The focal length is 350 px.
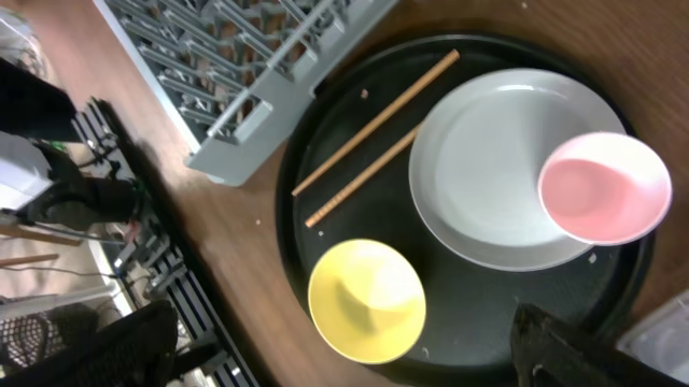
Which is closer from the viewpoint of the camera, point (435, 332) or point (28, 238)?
point (435, 332)

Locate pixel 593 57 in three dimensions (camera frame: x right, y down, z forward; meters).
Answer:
(0.236, -0.126, 0.323)

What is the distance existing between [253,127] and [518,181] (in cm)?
28.2

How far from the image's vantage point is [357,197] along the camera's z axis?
40.1 cm

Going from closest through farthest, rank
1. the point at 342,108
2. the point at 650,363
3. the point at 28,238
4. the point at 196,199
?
the point at 650,363
the point at 342,108
the point at 196,199
the point at 28,238

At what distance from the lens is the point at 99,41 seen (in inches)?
23.57

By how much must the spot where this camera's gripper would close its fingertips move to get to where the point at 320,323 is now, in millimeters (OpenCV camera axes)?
(-22, 100, 264)

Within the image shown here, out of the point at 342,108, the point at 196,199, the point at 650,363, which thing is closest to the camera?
the point at 650,363

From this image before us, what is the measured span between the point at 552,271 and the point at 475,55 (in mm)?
226

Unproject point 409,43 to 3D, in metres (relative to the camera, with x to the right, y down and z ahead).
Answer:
(0.073, -0.160, 0.372)

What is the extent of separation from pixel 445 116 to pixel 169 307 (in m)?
0.329

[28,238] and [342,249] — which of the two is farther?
[28,238]

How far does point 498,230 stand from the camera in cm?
34.3

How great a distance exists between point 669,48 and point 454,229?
24.2 centimetres

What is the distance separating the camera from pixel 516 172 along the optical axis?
340 millimetres

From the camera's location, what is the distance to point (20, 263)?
193.8 cm

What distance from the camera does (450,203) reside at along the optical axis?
14.24 inches

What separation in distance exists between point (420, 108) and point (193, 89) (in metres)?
0.289

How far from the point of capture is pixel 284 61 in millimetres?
355

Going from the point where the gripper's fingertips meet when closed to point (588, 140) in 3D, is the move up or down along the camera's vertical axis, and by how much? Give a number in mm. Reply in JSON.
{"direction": "up", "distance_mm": 74}

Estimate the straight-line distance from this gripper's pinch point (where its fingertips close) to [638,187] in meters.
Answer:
0.262

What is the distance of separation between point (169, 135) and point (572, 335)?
55.8cm

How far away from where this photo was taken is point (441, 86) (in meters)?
0.371

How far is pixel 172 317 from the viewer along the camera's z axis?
9.5cm

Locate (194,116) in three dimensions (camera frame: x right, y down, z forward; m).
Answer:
(-0.201, -0.104, 0.477)

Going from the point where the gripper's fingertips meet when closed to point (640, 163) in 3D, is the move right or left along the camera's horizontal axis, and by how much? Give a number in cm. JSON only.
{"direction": "right", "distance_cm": 21.0}

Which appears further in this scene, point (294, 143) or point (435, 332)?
point (294, 143)
